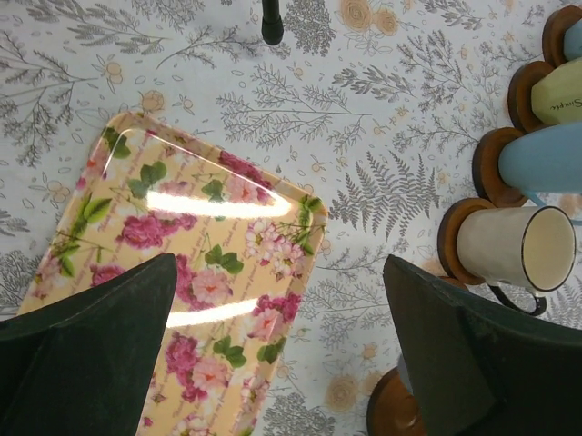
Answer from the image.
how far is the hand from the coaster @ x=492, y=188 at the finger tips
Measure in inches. about 16.0 inches
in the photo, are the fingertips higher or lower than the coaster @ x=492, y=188 lower
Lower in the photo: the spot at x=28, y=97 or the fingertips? the fingertips
